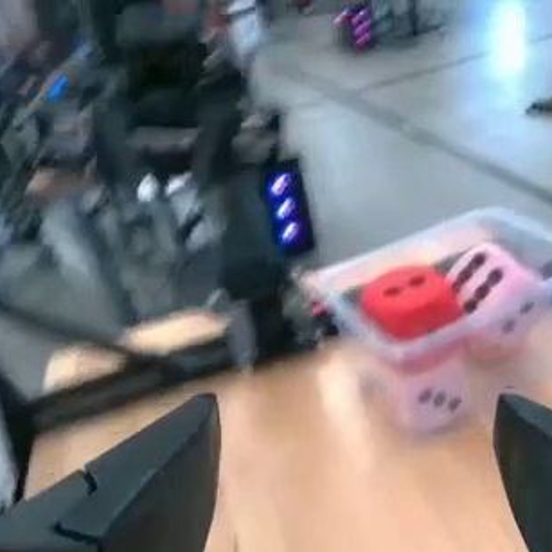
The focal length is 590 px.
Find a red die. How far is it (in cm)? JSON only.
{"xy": [410, 306], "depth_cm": 55.7}
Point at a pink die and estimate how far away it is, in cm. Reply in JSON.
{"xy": [498, 286], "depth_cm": 57.5}
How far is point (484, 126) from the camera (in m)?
3.892
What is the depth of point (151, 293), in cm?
238.4
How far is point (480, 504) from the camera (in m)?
0.550
